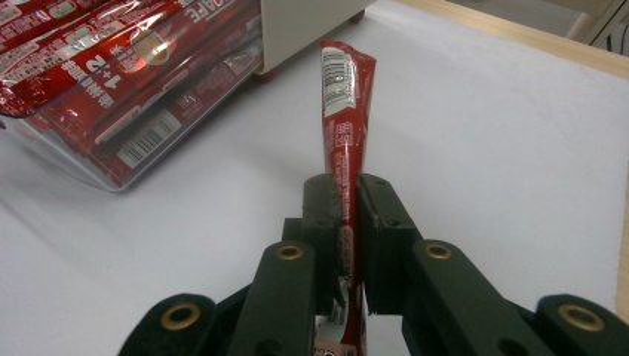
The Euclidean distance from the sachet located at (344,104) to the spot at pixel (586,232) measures 16 cm.
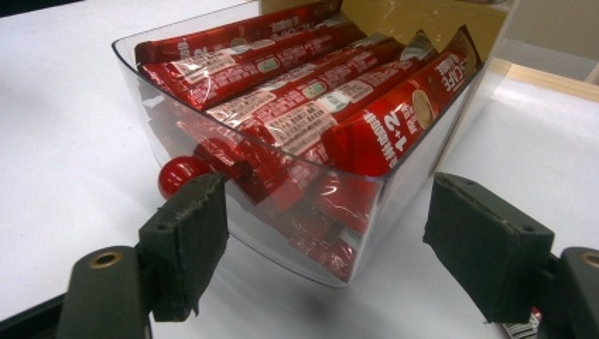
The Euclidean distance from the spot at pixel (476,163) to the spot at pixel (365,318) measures 13 cm.
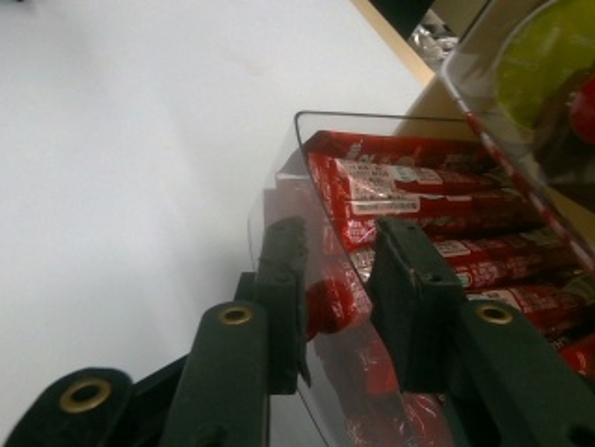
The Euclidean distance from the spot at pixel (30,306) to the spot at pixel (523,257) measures 19 cm.
